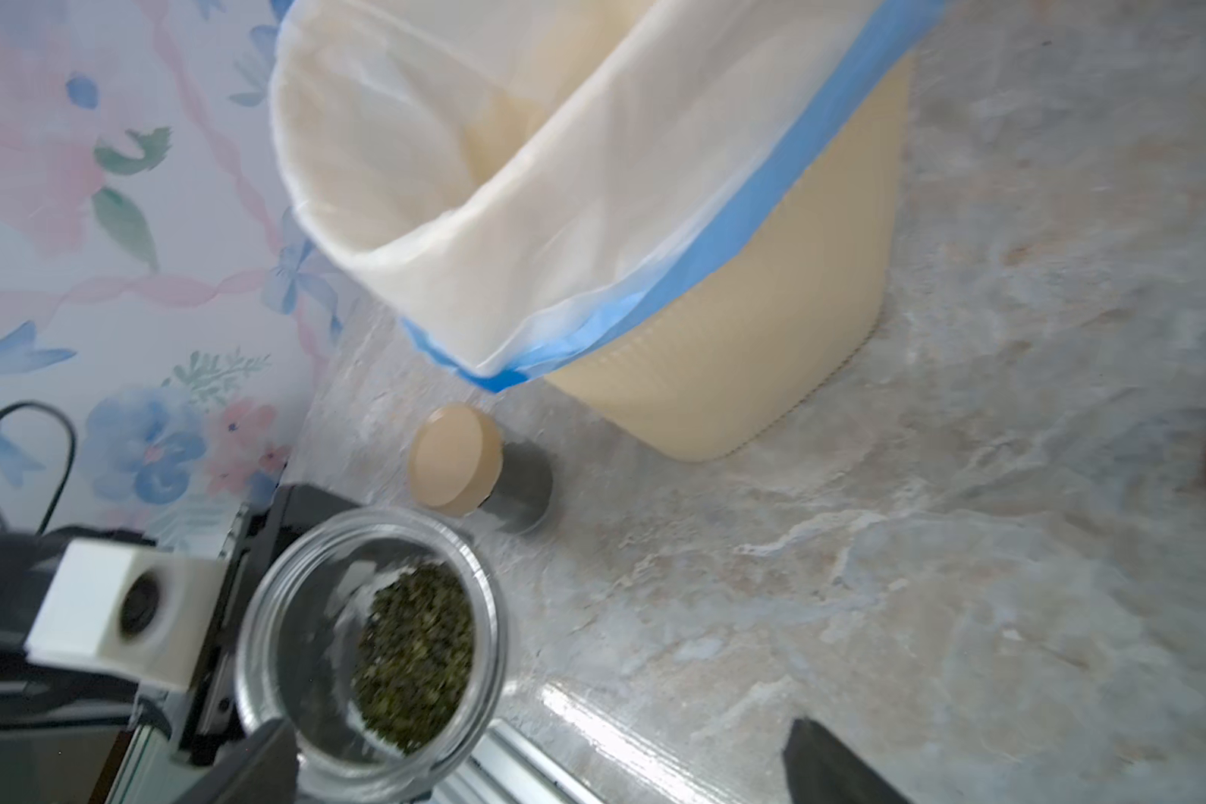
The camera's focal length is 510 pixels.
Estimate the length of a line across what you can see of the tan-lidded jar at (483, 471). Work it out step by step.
Physical size ≈ 12.4 cm
Endpoints: (412, 443), (550, 498)
Size in pixels = √((550 - 412)² + (498 - 443)²) = 149 px
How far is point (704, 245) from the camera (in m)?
0.17
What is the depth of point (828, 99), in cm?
15.8
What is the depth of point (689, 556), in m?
0.38
